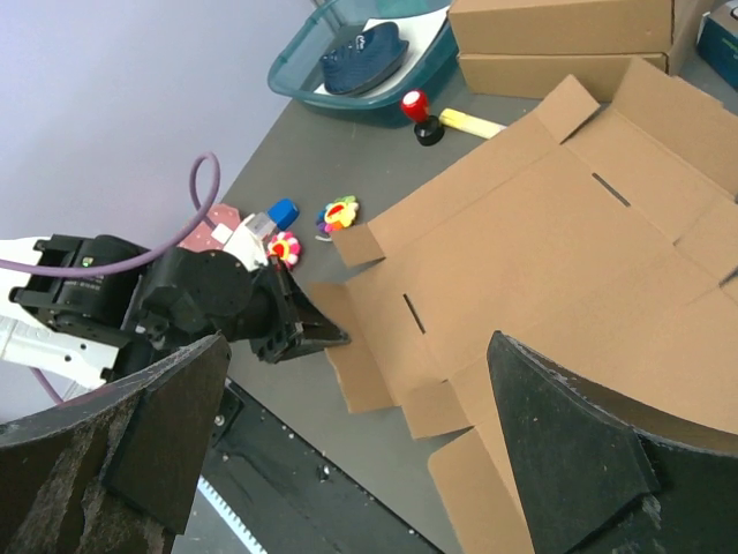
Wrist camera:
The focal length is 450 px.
Question: Of two statements, 'the slit at <624, 201> is left of the centre' and 'the slit at <624, 201> is right of the centre', which is true, the second or the first?
Answer: the second

Question: After a vertical cut through the gripper's center, which piece, left or right, should I keep to hold on to the slit at <624, 201>?
Answer: right

